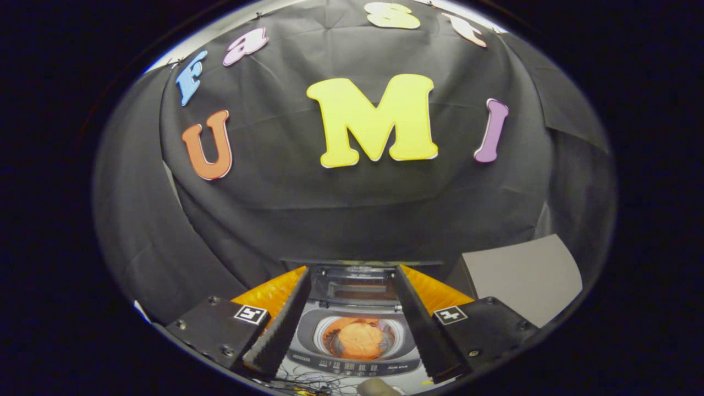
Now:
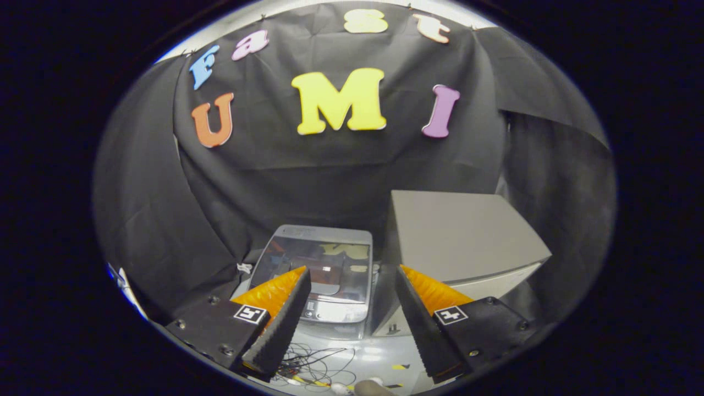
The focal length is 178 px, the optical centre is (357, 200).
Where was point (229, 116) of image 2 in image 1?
[226, 140]
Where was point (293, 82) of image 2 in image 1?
[310, 92]
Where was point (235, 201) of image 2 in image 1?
[247, 241]
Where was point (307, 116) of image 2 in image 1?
[333, 142]
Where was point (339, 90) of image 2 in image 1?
[375, 104]
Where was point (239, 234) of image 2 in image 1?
[256, 272]
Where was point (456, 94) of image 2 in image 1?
[506, 110]
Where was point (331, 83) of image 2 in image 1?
[364, 94]
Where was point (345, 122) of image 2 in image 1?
[386, 151]
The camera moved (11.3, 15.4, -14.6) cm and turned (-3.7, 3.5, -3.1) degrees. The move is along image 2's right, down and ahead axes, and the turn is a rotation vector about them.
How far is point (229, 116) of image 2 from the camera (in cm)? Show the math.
Same point in image 1: (226, 140)
Lens distortion: too large to triangulate
Depth by eye ≈ 59.0 cm
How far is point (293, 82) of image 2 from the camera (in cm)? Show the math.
Same point in image 1: (310, 92)
Lens distortion: too large to triangulate
Depth by eye ≈ 52.2 cm
